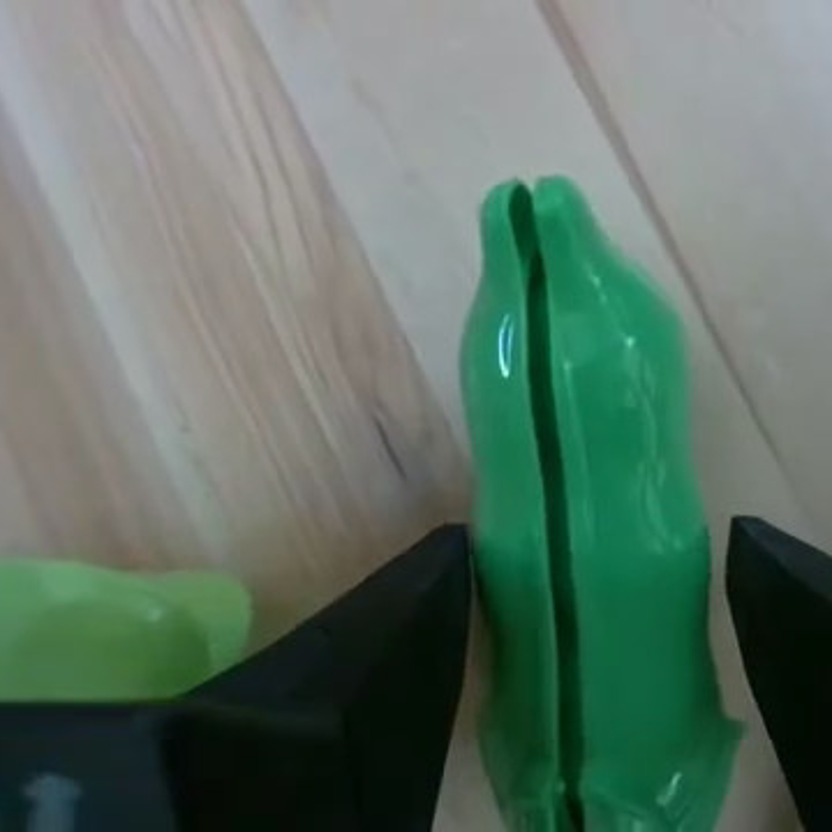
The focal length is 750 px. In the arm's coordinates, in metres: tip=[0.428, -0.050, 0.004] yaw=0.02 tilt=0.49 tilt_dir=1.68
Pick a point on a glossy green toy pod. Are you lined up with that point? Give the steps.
Glossy green toy pod: at (574, 500)
Spot straight below the gripper: (594, 554)
Error right in the image ≈ -0.003 m
Error up in the image ≈ 0.007 m
Image right, in the arm's axes = (cos(yaw), sin(yaw)) = (cos(0.02), sin(0.02)) = (1.000, 0.020)
Image up, in the arm's axes = (-sin(yaw), cos(yaw)) = (-0.020, 1.000)
Move = error right × image right + error up × image up = -0.003 × (1.000, 0.020) + 0.007 × (-0.020, 1.000) = (-0.003, 0.007) m
Target = tip + move = (0.428, -0.050) + (-0.003, 0.007) = (0.425, -0.043) m
Length of the move = √((-0.003)² + 0.007²) = 0.008 m
Lined up (within 0.02 m)? 0.008 < 0.02, so yes
